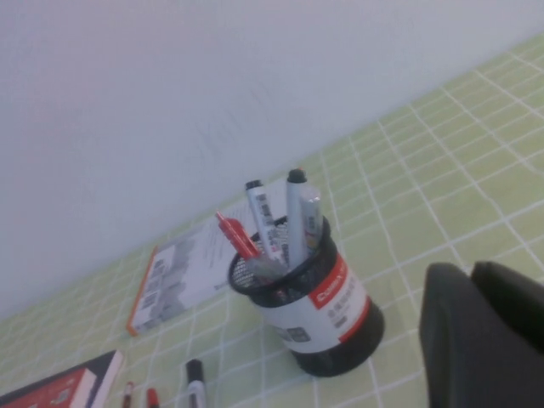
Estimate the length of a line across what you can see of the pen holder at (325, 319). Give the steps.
True span ~ 7.4 cm
Edge pixels: (272, 325), (356, 275)
Apparent span = sqrt((356 - 272)**2 + (325 - 275)**2) = 98 px
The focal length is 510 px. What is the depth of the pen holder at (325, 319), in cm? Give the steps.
Depth = focal length * true span / apparent span = 510 * 7.4 / 98 = 38.5 cm
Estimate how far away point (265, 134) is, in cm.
77.0
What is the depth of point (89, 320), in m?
0.742
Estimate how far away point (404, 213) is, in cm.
51.8
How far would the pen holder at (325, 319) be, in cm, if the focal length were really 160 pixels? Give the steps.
Depth = focal length * true span / apparent span = 160 * 7.4 / 98 = 12.1 cm
